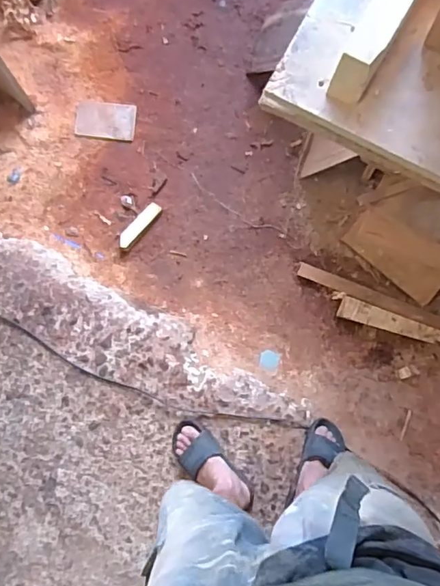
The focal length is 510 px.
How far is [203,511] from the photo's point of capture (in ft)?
2.342

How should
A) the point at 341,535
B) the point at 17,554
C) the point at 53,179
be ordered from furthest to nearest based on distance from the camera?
1. the point at 53,179
2. the point at 17,554
3. the point at 341,535

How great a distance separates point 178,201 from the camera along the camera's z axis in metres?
1.524

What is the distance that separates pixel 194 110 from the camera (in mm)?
1536

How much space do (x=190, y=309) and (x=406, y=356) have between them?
2.026 feet

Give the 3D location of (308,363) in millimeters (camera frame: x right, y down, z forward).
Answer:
(249, 200, 1431)

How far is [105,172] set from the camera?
5.019ft

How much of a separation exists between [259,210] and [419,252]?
46.1cm

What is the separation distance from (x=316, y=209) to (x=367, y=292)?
0.919 ft

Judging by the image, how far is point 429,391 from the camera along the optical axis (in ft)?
4.526

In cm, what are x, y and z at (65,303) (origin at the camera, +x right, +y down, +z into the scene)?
(-41.4, 2.9, 136.1)

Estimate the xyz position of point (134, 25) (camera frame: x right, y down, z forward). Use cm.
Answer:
(-26.2, -81.6, 154.7)

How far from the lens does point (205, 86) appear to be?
1536 millimetres

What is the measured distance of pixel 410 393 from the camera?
1386 millimetres

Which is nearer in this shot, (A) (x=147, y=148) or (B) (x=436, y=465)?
(B) (x=436, y=465)

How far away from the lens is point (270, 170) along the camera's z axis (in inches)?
59.37

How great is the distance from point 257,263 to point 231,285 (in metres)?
0.098

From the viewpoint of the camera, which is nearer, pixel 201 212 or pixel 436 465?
pixel 436 465

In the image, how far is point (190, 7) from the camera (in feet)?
5.049

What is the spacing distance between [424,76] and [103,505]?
1188 mm

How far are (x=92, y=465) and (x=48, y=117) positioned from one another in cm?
101.0

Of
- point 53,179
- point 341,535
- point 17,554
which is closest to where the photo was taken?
point 341,535

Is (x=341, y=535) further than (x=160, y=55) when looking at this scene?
No
